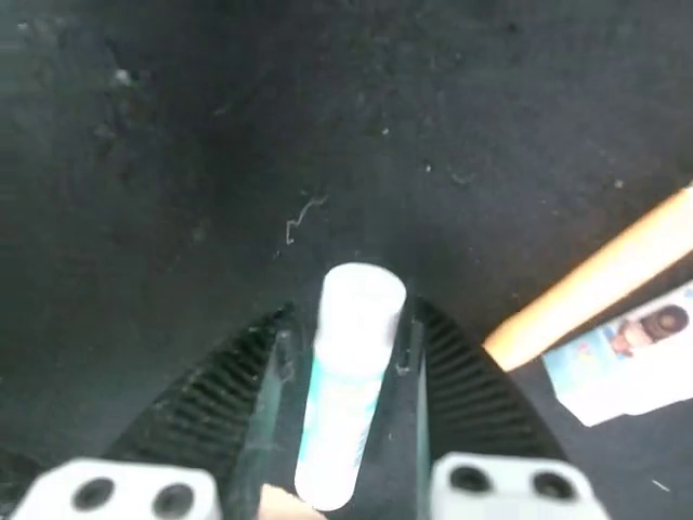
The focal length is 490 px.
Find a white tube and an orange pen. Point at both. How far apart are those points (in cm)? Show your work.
White tube: at (352, 368), depth: about 12.1 cm
Orange pen: at (596, 287), depth: about 11.9 cm
Gap across the image: about 6.2 cm
Depth gap = 12.1 - 11.9 = 0.2 cm
Distance = sqrt(gap across the image^2 + depth gap^2) = sqrt(6.2^2 + 0.2^2) = 6.2 cm
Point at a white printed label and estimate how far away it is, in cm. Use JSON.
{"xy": [628, 347], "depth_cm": 12.2}
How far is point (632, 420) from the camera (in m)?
0.150
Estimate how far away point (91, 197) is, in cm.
11.9
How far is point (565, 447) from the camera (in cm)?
15.8
